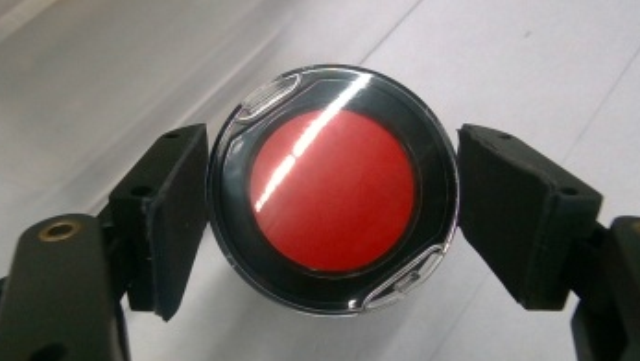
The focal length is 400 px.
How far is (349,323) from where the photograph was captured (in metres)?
0.142

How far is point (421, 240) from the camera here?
3.48 inches

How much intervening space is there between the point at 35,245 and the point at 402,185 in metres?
0.072

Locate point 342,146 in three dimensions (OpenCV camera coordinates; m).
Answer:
(0.005, -0.008, 0.092)

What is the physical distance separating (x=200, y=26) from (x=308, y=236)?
0.418 ft

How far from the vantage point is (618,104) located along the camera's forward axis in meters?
0.184

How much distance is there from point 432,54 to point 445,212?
11.4cm

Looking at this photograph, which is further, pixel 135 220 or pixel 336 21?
pixel 336 21

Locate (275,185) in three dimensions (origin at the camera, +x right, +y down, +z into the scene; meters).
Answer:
(-0.010, 0.001, 0.090)

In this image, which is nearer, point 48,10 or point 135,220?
point 135,220

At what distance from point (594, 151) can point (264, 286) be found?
162 millimetres

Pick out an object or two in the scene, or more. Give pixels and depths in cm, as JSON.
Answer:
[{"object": "round red-centred disc", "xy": [332, 190], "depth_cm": 9.0}]

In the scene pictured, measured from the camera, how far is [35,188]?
0.477 ft

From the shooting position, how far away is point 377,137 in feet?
0.305

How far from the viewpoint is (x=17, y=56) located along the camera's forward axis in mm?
162

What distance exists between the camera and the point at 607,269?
69 millimetres

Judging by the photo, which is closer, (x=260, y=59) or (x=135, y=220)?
(x=135, y=220)

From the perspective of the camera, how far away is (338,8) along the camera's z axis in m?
0.184
